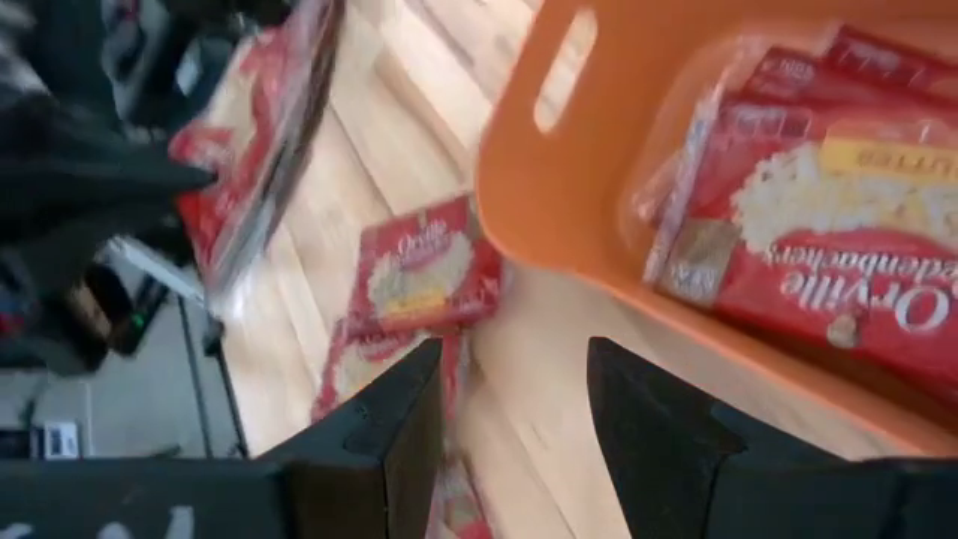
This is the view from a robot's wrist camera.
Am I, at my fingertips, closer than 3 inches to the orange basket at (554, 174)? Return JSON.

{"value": false}

